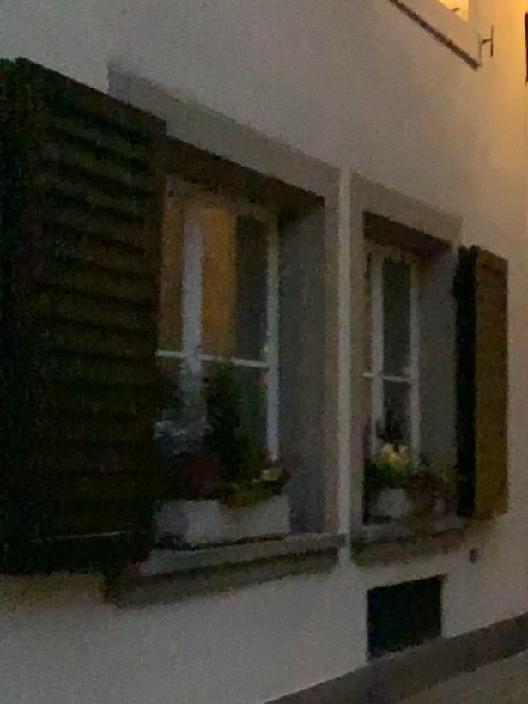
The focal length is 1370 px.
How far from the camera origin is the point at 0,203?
4150 mm

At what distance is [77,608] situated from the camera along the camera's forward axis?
4.51 m

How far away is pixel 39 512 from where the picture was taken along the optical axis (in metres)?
4.19

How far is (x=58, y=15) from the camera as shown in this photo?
14.6 ft

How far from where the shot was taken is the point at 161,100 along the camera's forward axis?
5010 mm
